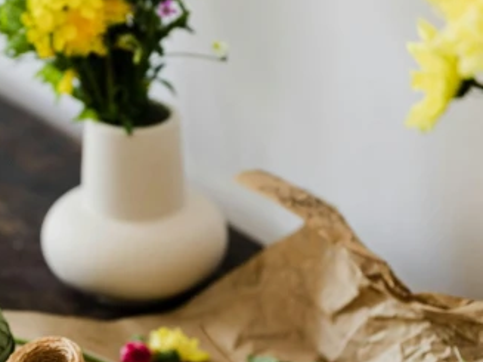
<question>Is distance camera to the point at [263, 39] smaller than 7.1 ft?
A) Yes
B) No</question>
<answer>A</answer>
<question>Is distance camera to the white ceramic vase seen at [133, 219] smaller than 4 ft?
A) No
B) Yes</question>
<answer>A</answer>
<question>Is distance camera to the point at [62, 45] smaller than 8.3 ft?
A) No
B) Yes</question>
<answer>B</answer>
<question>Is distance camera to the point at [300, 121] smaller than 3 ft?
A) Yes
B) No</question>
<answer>B</answer>
